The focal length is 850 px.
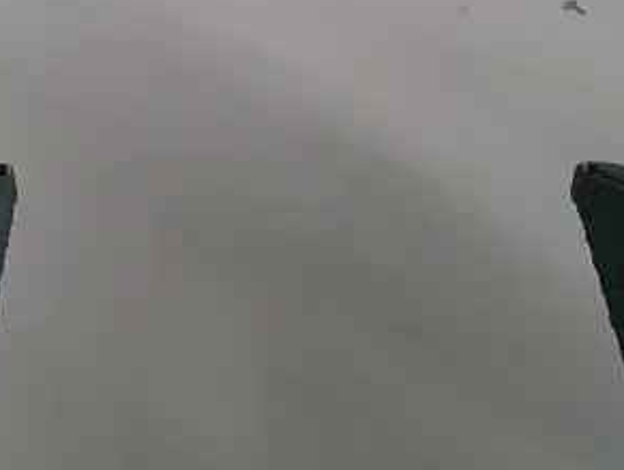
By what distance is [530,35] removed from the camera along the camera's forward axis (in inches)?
10.77

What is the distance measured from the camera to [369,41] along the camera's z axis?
262 millimetres

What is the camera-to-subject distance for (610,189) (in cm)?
10.1

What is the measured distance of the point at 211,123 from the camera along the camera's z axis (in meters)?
0.23

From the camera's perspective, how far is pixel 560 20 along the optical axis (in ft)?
0.92
